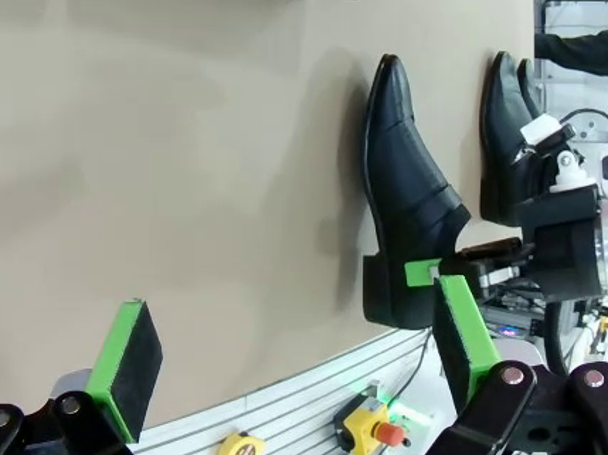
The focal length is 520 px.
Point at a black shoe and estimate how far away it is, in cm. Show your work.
Location: (421, 216)
Edge pixels: (366, 192), (454, 191)
Size in pixels = √((454 − 366)² + (192 − 191)²) = 88 px
True size ≈ 8.5 cm
Distance from the camera = focal length × true size / size in pixels = 520 × 8.5 / 88 = 50.2 cm
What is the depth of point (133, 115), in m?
0.34
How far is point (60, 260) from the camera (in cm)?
30.7
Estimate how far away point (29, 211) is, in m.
0.29
